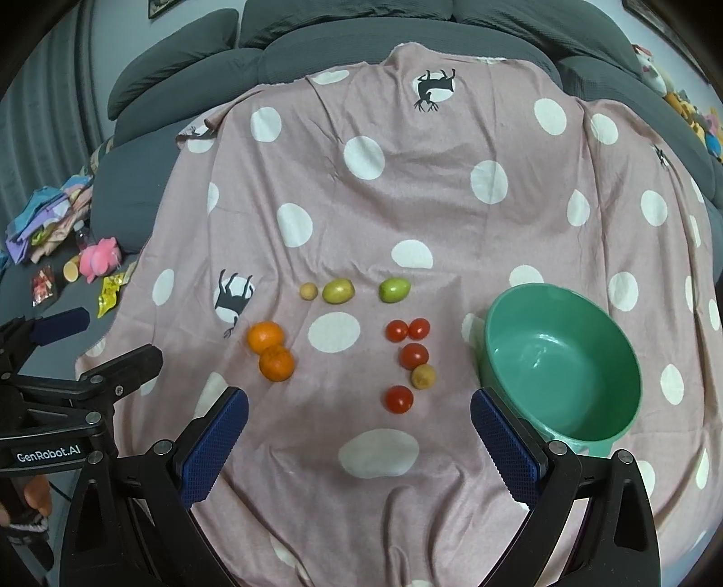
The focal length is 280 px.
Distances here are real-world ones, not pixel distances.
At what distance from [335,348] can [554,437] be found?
0.262 meters

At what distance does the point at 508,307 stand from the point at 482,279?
0.462 feet

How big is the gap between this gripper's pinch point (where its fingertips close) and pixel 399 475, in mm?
123

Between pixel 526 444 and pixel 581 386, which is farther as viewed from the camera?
pixel 581 386

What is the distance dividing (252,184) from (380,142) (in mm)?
219

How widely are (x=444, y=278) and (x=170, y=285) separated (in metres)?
0.456

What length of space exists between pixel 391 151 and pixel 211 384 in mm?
396

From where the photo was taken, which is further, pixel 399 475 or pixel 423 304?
pixel 423 304

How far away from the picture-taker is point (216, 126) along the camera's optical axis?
1.328 ft

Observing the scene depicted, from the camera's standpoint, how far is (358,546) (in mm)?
170

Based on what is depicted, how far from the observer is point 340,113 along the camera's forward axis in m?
0.359

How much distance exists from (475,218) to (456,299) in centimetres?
15.7

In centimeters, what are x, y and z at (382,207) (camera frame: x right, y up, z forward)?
(3.5, 16.0, 41.9)

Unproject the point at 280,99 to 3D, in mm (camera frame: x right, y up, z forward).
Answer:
(-139, 364, 368)

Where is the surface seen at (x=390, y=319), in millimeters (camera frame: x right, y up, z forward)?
(40, -13, 374)

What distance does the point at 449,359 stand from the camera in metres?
0.297

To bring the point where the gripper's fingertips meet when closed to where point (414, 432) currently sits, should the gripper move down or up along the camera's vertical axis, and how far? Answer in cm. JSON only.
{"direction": "down", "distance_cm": 8.0}

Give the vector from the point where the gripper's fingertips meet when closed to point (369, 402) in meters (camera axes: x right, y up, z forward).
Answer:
(0.009, -0.062, 0.154)

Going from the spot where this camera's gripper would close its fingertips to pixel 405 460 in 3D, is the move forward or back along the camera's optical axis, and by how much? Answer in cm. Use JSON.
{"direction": "forward", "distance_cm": 7.6}

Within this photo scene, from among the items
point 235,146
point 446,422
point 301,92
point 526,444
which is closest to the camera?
point 526,444

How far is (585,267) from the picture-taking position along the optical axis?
1.228 feet

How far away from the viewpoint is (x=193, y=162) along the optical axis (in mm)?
433

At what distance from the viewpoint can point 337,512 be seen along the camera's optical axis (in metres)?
0.189

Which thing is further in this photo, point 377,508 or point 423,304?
point 423,304

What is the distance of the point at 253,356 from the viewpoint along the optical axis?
326mm

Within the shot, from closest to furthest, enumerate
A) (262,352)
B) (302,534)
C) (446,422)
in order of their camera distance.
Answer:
1. (302,534)
2. (446,422)
3. (262,352)

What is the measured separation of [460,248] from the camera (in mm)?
433
